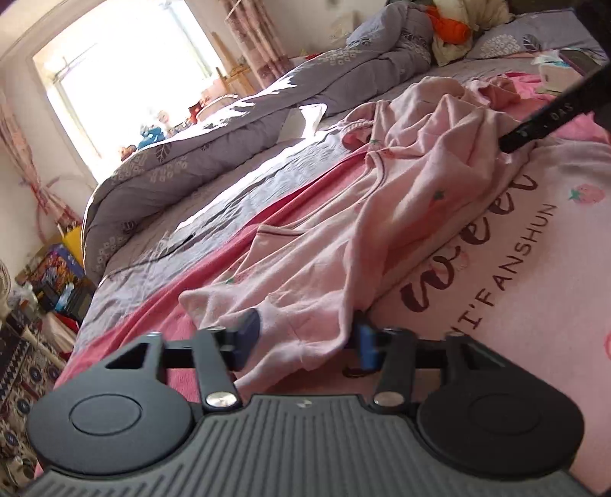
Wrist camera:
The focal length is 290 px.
Q: is the surface at (516, 125) further away than 40 centimetres from cam
Yes or no?
A: No.
Q: Between the pale pink long-sleeved shirt at (325, 275) and the surface at (517, 221), how far is it? Give it in centimeters. Digits only.
A: 14.6
Q: So how far away from us is the surface at (416, 263) in this picture? Give it in centimeters. Digits only.
A: 18.4
